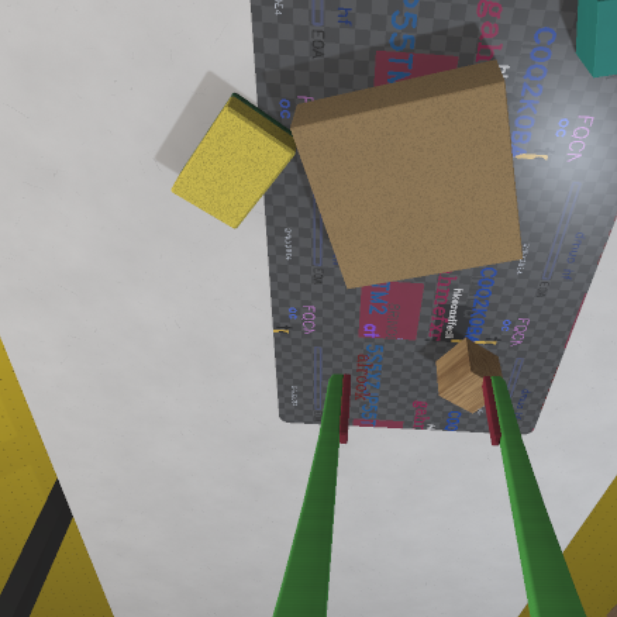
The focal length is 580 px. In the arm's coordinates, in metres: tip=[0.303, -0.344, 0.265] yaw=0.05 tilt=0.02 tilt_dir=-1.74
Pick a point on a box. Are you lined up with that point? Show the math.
Box: at (414, 175)
Where the gripper would land: (400, 26)
Gap right in the picture ≈ 0.013 m
Gap up in the picture ≈ -0.088 m
Picture right, in the arm's axes = (cos(yaw), sin(yaw)) = (cos(0.05), sin(0.05)) = (0.999, 0.050)
Picture up, in the arm's axes = (-sin(yaw), cos(yaw)) = (-0.050, 0.999)
Move = gap right · picture right + gap up · picture up = 0.013 · (0.999, 0.050) + (-0.088) · (-0.050, 0.999) = (0.017, -0.087) m
New position = tip + move = (0.303, -0.344) + (0.017, -0.087) = (0.320, -0.431) m
Distance to move = √(0.017² + (-0.087)²) = 0.089 m
Lined up (within 0.02 m)? 0.089 ≥ 0.02, so no
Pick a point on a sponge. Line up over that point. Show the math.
Sponge: at (235, 162)
Where the gripper would land: (400, 26)
Gap right in the picture ≈ -0.115 m
Gap up in the picture ≈ -0.087 m
Picture right, in the arm's axes = (cos(yaw), sin(yaw)) = (cos(0.05), sin(0.05)) = (0.999, 0.050)
Picture up, in the arm's axes = (-sin(yaw), cos(yaw)) = (-0.050, 0.999)
Move = gap right · picture right + gap up · picture up = -0.115 · (0.999, 0.050) + (-0.087) · (-0.050, 0.999) = (-0.111, -0.093) m
New position = tip + move = (0.303, -0.344) + (-0.111, -0.093) = (0.192, -0.437) m
Distance to move = √((-0.111)² + (-0.093)²) = 0.145 m
Lined up already (within 0.02 m)? 0.145 ≥ 0.02, so no
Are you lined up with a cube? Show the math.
Cube: at (465, 374)
Where the gripper would land: (400, 26)
Gap right in the picture ≈ 0.070 m
Gap up in the picture ≈ -0.292 m
Picture right, in the arm's axes = (cos(yaw), sin(yaw)) = (cos(0.05), sin(0.05)) = (0.999, 0.050)
Picture up, in the arm's axes = (-sin(yaw), cos(yaw)) = (-0.050, 0.999)
Move = gap right · picture right + gap up · picture up = 0.070 · (0.999, 0.050) + (-0.292) · (-0.050, 0.999) = (0.085, -0.288) m
New position = tip + move = (0.303, -0.344) + (0.085, -0.288) = (0.388, -0.632) m
Distance to move = √(0.085² + (-0.288)²) = 0.300 m
Lined up (within 0.02 m)? 0.300 ≥ 0.02, so no
